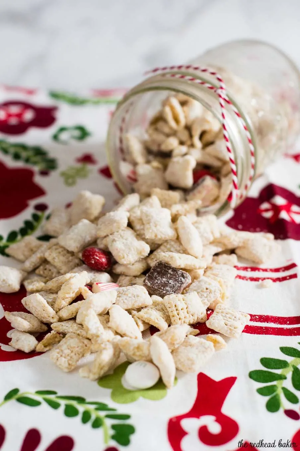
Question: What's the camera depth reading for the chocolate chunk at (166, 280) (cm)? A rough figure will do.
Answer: That's 36 centimeters.

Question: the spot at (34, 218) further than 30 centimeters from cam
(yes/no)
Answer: Yes

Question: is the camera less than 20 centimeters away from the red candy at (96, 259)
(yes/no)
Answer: No

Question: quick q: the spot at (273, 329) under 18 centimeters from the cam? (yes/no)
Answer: No

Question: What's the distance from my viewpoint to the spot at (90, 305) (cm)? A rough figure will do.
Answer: That's 34 centimeters.

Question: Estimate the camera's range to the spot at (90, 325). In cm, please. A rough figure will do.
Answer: Roughly 34 centimeters.

